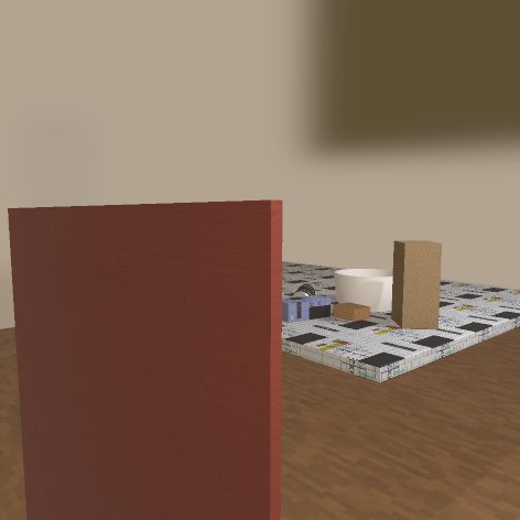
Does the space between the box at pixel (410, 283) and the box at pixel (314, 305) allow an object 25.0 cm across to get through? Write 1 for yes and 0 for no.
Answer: 0
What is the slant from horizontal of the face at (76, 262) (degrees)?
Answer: Around 90 deg.
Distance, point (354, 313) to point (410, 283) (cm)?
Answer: Around 15.4 cm.
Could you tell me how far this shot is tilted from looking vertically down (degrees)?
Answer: Around 84 deg.
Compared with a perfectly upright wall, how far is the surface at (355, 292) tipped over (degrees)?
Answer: Around 8 deg.
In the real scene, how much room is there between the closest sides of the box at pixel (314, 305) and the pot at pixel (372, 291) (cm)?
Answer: Around 8.4 cm.
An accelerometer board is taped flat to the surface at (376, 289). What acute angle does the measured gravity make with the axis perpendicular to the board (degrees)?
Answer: Around 84 deg.
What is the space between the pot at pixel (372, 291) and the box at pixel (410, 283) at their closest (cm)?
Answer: Around 6.6 cm.
